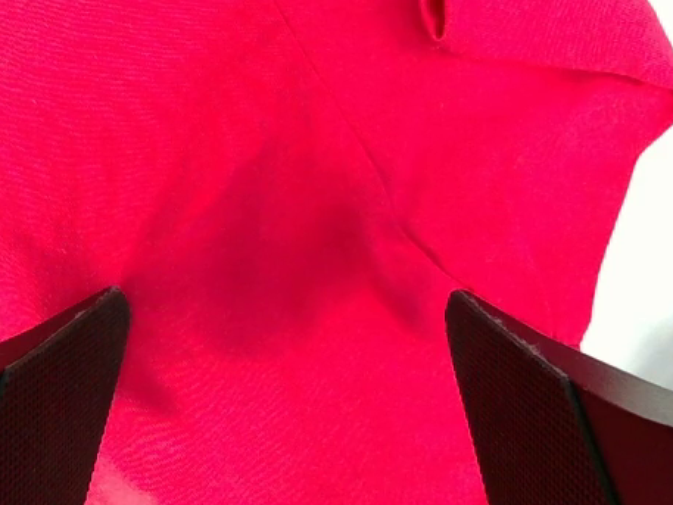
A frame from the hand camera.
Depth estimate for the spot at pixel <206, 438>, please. About 15.8 cm.
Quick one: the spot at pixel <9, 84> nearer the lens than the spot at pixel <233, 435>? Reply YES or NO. YES.
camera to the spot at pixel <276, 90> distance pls About 14.2 cm.
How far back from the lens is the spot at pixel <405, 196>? About 16.0 cm.
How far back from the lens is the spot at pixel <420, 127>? About 15.6 cm.
